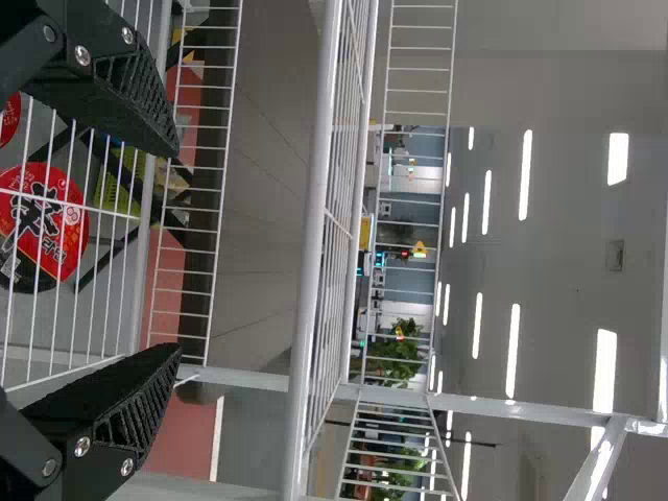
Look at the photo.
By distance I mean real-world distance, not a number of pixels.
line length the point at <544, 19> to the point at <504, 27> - 14 cm
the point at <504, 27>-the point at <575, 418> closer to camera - The point at <575, 418>
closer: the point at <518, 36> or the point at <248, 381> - The point at <248, 381>
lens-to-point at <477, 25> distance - 148 cm
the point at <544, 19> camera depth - 144 cm
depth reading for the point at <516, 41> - 145 cm
